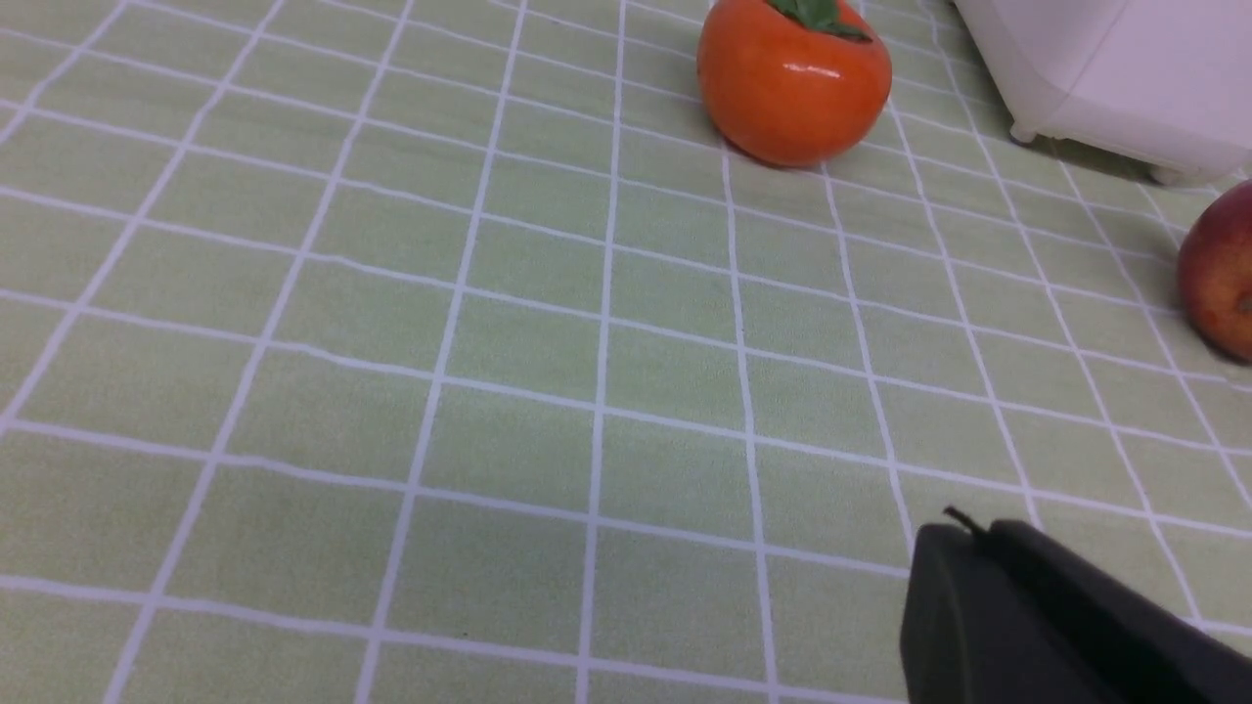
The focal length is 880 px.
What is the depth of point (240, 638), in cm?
18.9
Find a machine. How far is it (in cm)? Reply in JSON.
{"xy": [1125, 79], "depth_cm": 42.5}
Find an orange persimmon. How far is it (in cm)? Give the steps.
Pixel: (792, 84)
Endpoints: (699, 84), (891, 84)
Apparent span = 891 - 699 = 192 px
True span ≈ 7.7 cm
Distance from the camera = focal length * true span / apparent span = 880 * 7.7 / 192 = 35.3 cm
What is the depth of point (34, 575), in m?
0.187
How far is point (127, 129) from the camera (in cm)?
28.3
